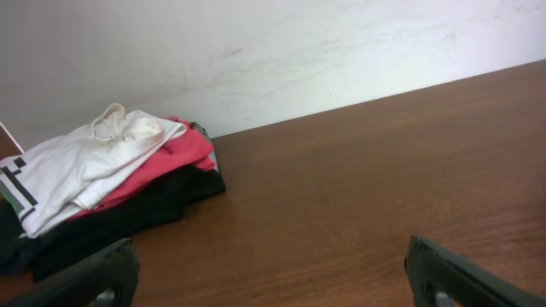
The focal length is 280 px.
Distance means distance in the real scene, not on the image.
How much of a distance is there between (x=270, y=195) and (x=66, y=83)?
49.5cm

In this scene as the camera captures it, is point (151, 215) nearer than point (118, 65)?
Yes

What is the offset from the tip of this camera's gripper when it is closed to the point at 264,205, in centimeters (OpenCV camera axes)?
(-1.3, 3.8, 29.4)

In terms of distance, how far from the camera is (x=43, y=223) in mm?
338

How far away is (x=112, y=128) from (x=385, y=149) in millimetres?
434

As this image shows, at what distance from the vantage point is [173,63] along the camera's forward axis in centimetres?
55.8

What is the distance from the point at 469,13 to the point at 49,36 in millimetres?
821

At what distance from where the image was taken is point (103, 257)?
78 millimetres

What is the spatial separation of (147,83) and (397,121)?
506mm

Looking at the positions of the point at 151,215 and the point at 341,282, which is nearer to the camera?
the point at 341,282

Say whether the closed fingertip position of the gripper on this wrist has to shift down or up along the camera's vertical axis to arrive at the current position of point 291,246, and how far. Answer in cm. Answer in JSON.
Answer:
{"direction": "down", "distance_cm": 7.2}

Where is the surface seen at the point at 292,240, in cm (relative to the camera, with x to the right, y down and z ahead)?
(2.1, 10.0, 32.3)

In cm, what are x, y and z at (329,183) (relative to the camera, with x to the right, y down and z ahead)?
(8.0, 4.2, 39.9)

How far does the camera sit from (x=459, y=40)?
22.65 inches

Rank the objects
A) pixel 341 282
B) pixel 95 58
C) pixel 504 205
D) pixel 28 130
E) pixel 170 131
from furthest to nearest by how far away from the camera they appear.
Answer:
pixel 28 130 > pixel 95 58 > pixel 170 131 > pixel 504 205 > pixel 341 282

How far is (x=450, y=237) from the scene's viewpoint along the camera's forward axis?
10.96 inches

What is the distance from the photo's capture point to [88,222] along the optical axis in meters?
0.363

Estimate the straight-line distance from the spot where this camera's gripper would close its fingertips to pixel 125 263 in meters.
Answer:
0.047

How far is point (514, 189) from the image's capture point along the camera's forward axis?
1.025 feet

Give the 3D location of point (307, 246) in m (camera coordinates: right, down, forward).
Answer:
(0.037, 0.103, 0.311)

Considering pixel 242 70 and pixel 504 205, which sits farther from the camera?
pixel 242 70

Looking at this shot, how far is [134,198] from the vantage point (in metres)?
0.385

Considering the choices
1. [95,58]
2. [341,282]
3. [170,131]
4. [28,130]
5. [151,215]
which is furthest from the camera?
[28,130]

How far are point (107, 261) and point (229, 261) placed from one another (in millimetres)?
254

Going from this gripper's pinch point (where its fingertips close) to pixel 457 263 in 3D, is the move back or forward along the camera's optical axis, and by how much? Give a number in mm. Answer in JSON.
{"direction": "back", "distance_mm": 24}

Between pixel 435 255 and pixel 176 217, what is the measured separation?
0.355 m

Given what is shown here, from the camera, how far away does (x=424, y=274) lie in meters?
0.084
